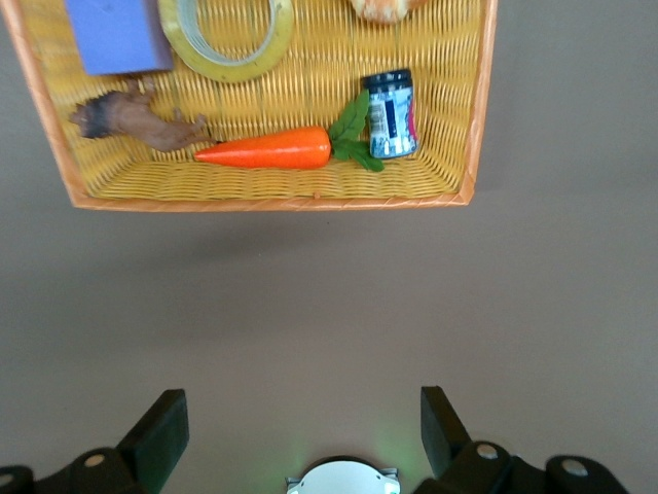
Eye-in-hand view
**Question:** How far must you still advance to be level with the small can?
a) 39 centimetres b) 23 centimetres
**Answer:** b)

**Question:** How far must the arm move sideways so the gripper is aligned with the yellow tray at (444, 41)?
a) 12 centimetres right b) 12 centimetres left
**Answer:** a)

**Question:** How far from the tips of my gripper is the tape?
a) 274 centimetres b) 135 centimetres c) 66 centimetres d) 33 centimetres
**Answer:** d)

**Question:** which direction should the robot hand go, and how much, to face the small can straight on
a) 7 centimetres left, then 14 centimetres down b) 7 centimetres left, then 14 centimetres up c) 7 centimetres right, then 14 centimetres down d) 7 centimetres right, then 14 centimetres up
**Answer:** d)

**Question:** distance gripper fingertips→the orange carrot at (302, 148)?
a) 28 centimetres b) 59 centimetres
**Answer:** a)

